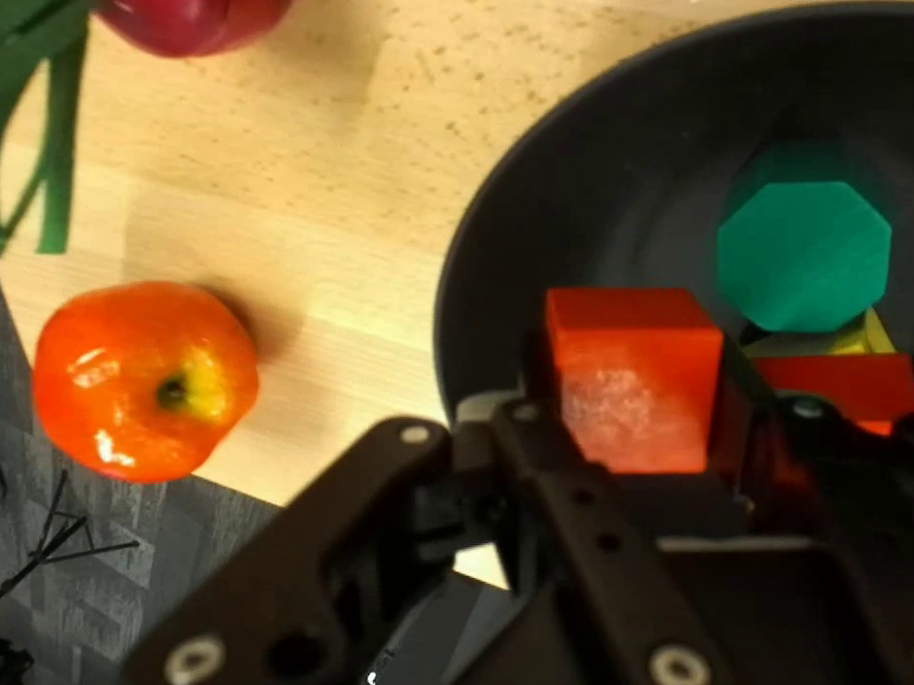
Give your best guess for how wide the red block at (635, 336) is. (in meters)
Close to 0.034 metres.
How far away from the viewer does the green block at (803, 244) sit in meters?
It's 0.162 metres away.
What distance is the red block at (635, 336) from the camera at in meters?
The camera is 0.147 metres from the red block at (635, 336).
